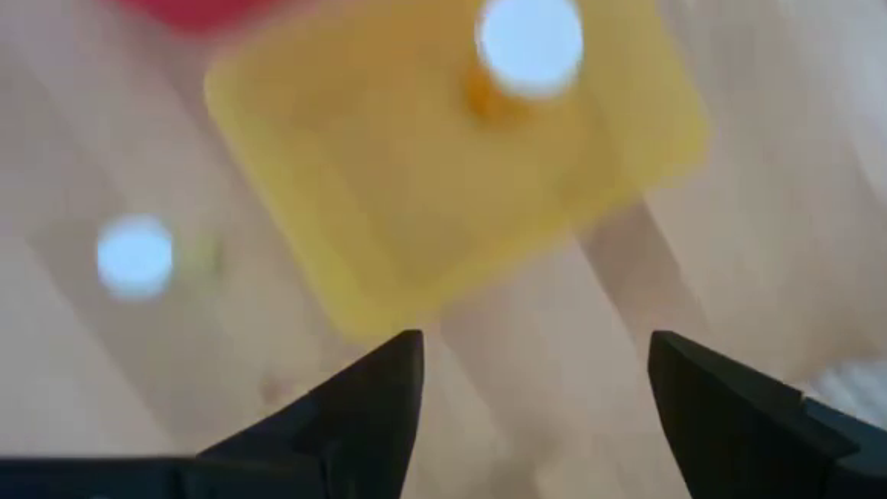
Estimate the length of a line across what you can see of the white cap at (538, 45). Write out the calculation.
Actual span ≈ 4.4 cm
Edge pixels: (477, 45), (583, 45)
Apparent span = 583 − 477 = 106 px
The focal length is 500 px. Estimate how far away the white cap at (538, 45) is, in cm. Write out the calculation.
Distance = focal length × actual span / apparent span = 500 × 4.4 / 106 = 20.8 cm
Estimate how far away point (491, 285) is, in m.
0.27
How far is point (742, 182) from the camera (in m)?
0.30
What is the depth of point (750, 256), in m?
0.30
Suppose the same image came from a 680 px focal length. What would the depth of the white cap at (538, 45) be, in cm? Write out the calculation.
Distance = focal length × actual span / apparent span = 680 × 4.4 / 106 = 28.2 cm
